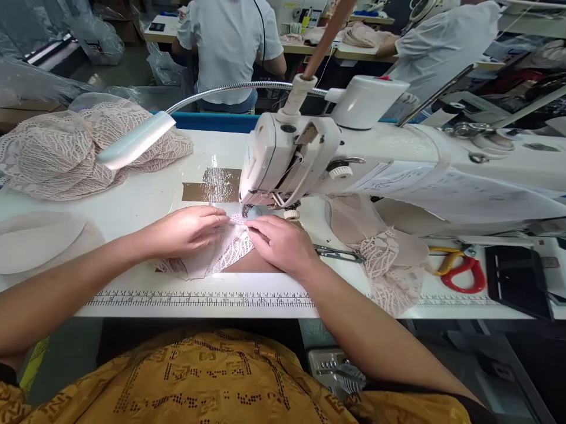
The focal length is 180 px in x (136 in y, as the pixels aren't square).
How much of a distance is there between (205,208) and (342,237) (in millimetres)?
253

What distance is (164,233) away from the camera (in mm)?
190

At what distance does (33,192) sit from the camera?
0.197 meters

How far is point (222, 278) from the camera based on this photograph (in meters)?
0.262

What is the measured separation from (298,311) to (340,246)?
15.9 centimetres

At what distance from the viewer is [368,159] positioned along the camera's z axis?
7.16 inches

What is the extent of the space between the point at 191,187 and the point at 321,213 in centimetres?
26.7

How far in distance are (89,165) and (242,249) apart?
1.051ft

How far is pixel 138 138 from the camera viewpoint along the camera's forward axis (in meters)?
0.108

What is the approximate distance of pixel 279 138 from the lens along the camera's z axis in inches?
6.04

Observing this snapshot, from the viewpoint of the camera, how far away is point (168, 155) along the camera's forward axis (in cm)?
32.9

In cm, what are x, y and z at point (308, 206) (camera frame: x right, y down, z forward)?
(4.7, -1.5, 40.4)

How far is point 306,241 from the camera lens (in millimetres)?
286

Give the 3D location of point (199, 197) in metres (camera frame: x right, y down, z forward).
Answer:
(-0.160, -0.039, 0.332)

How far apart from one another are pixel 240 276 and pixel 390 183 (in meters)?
0.240

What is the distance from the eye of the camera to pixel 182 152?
0.355m

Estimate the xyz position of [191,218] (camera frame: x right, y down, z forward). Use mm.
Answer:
(-118, 12, 220)
